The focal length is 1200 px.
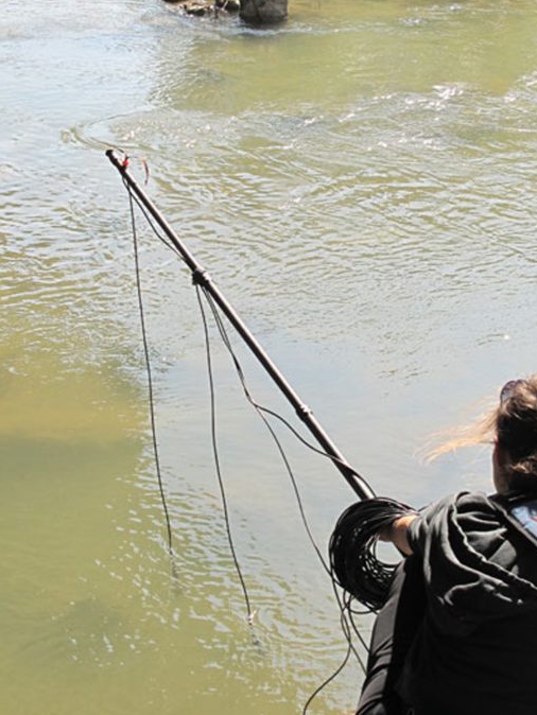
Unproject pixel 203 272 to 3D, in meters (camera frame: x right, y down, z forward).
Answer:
(-0.20, -0.26, 3.70)

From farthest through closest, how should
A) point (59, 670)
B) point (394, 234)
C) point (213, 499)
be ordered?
point (394, 234) > point (213, 499) > point (59, 670)

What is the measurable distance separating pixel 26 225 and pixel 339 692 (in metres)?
4.01

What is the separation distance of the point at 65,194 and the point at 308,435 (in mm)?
3139

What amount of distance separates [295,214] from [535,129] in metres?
2.32

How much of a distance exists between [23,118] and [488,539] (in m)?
7.11

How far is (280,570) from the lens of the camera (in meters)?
4.20

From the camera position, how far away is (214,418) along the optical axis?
502 cm

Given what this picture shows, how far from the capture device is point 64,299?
6039 millimetres

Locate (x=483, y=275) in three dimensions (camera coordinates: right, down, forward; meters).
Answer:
(1.14, -0.44, 6.34)

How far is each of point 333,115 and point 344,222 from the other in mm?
1995

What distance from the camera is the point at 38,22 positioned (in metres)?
11.2

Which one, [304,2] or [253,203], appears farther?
[304,2]

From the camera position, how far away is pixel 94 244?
6.66m

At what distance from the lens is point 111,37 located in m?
10.8

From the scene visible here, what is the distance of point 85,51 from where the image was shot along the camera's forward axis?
33.9ft

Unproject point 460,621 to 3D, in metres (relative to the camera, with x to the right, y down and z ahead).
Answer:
(0.35, 0.48, 2.20)

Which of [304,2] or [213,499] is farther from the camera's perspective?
[304,2]

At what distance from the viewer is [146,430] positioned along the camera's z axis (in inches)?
194

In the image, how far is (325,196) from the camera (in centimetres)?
736

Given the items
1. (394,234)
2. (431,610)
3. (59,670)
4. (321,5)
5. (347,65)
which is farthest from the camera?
(321,5)

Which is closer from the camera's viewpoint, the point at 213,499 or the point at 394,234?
the point at 213,499

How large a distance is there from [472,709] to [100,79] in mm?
8067
